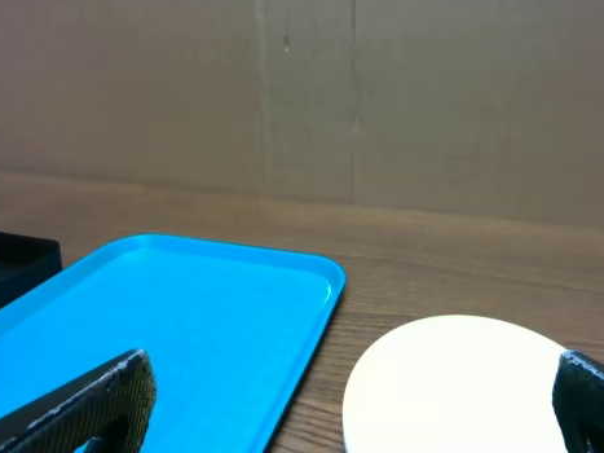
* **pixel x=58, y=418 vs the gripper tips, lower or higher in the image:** lower
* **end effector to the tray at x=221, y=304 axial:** 0.272 m
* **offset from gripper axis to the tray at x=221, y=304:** 0.132 m left, 0.181 m down
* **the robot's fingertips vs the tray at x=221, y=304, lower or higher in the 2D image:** lower
